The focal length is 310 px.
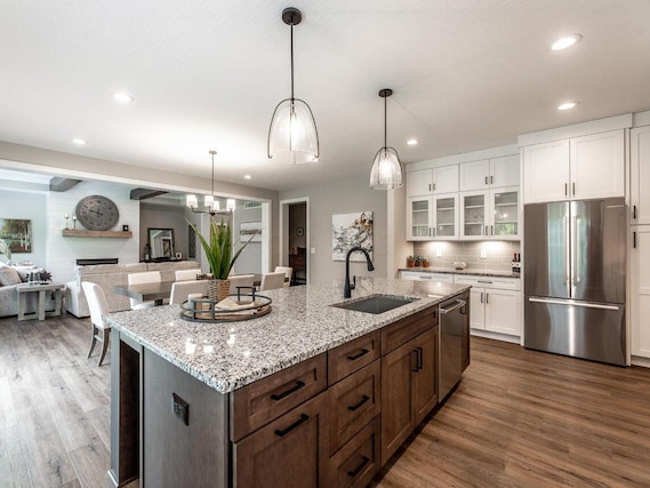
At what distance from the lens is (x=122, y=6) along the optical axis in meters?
1.68

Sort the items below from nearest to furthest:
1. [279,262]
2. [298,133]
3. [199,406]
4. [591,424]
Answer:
[199,406]
[298,133]
[591,424]
[279,262]

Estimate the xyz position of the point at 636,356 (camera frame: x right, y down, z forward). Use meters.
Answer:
(3.20, 1.15, 3.26)

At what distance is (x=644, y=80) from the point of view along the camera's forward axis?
2.56m

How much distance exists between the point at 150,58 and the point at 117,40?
0.22m

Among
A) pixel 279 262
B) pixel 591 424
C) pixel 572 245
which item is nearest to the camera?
pixel 591 424

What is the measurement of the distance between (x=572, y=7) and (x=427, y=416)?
8.86 ft

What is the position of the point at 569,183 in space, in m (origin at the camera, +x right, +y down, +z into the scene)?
(2.73, -0.68, 3.54)

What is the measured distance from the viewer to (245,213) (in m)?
8.33

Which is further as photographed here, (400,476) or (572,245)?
(572,245)

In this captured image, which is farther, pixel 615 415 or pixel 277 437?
pixel 615 415

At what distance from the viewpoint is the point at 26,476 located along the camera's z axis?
5.42 ft

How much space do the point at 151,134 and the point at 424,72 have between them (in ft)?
9.93

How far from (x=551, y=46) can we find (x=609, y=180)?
206 cm

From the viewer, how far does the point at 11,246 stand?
7391 millimetres

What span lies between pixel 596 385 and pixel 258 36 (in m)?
3.91

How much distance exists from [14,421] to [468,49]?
13.4ft

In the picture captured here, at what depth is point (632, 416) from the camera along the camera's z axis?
231 cm

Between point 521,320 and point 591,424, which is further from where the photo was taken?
point 521,320

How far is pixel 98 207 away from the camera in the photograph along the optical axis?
7.89m

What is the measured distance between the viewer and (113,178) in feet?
15.4

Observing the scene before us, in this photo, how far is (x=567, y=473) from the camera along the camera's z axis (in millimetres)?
1739

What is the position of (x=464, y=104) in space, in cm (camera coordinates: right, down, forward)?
(131, -131, 296)
